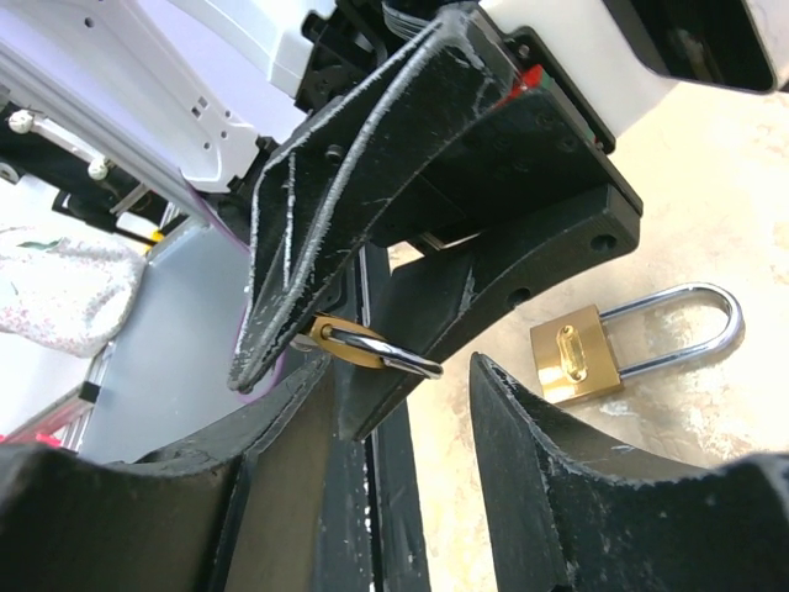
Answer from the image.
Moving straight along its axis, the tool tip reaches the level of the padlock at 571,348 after 0.087 metres.
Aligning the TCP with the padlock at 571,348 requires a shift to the right.
